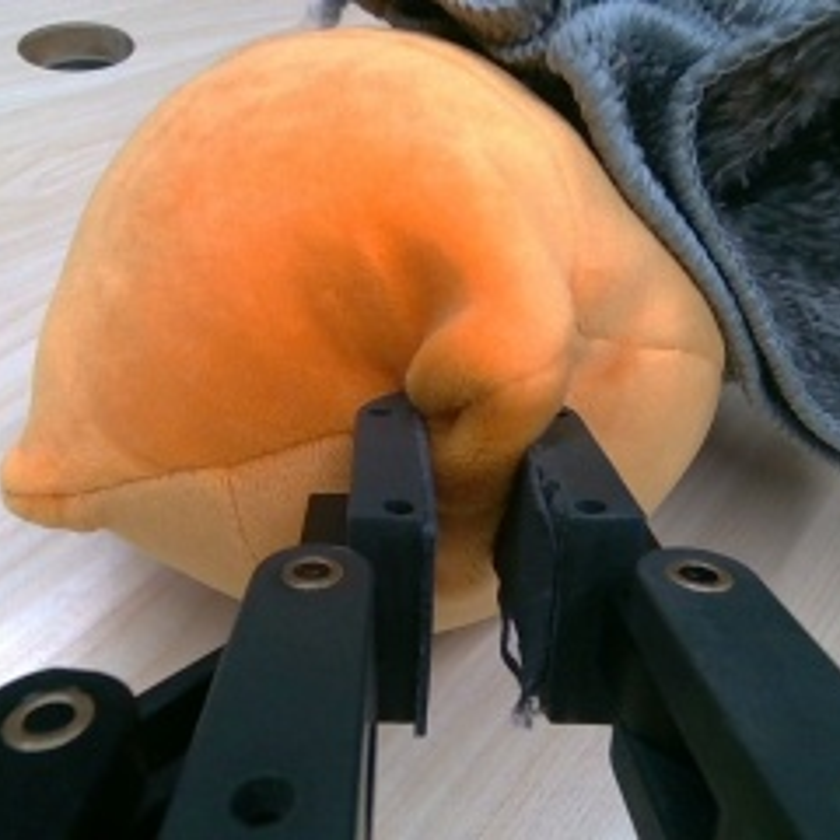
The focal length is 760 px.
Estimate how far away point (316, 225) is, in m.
0.093
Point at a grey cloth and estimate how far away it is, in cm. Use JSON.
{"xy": [810, 264], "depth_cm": 16.0}
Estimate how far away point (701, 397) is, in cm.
12.4
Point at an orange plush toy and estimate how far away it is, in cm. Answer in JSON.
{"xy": [320, 264], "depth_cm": 9.4}
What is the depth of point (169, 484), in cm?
11.3
